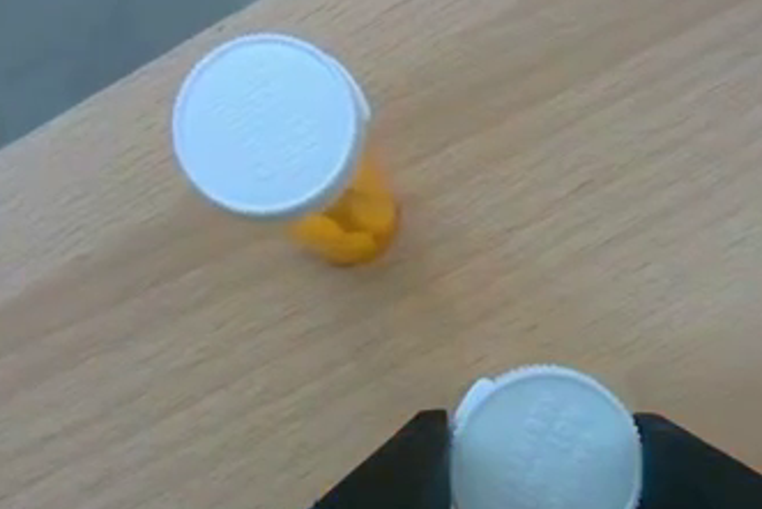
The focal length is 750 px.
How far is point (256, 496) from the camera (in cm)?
15.7
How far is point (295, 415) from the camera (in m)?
0.159
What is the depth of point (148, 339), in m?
0.161
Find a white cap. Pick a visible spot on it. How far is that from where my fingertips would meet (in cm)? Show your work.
Where the fingertips would meet: pixel (543, 447), depth ~ 11.0 cm
White cap: pixel (270, 116), depth ~ 10.1 cm
Ahead = object depth - fingertip depth = 10.1 - 11.0 = -0.9 cm
Right of the fingertips ~ -3.8 cm
Down from the fingertips ~ -4.6 cm
Straight-line distance = sqrt(ahead**2 + right**2 + down**2) = sqrt((-0.9)**2 + (-3.8)**2 + (-4.6)**2) = 6.0 cm
